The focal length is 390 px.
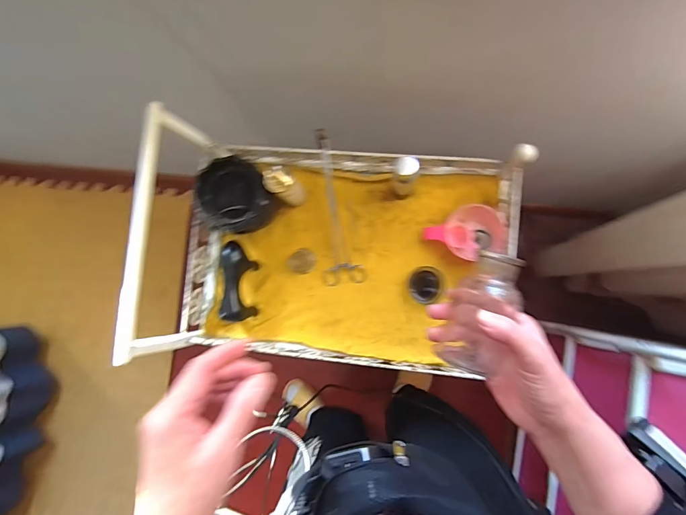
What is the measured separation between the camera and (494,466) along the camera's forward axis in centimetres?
52.1

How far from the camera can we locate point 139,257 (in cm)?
49.7

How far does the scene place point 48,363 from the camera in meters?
1.307

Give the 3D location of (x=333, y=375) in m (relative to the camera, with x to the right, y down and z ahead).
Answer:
(-0.035, 0.435, 1.430)

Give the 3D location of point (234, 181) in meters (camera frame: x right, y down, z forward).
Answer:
(-0.167, -0.117, 0.599)

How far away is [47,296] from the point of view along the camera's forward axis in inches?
54.25

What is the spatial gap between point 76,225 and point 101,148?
0.385 metres

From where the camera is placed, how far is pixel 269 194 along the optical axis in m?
0.582

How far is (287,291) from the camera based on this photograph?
2.190 feet

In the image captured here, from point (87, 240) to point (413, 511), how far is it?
145.0cm

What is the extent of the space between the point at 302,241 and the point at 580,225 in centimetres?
88.1

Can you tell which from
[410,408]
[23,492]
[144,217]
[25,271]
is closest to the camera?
[144,217]

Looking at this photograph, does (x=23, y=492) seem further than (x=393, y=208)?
Yes

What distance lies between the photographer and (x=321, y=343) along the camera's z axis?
637mm

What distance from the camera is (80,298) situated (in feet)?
4.561

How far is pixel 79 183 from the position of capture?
55.02 inches

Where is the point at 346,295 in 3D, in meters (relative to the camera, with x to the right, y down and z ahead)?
(0.005, 0.063, 0.647)

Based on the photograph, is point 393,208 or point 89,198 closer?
point 393,208

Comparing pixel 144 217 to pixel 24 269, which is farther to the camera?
pixel 24 269

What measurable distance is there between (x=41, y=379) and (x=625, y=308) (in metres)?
1.819

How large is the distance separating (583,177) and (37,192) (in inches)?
66.19

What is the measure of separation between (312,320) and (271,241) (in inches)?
6.01

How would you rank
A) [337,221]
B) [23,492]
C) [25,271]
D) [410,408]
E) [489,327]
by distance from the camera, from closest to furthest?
[489,327]
[337,221]
[410,408]
[23,492]
[25,271]
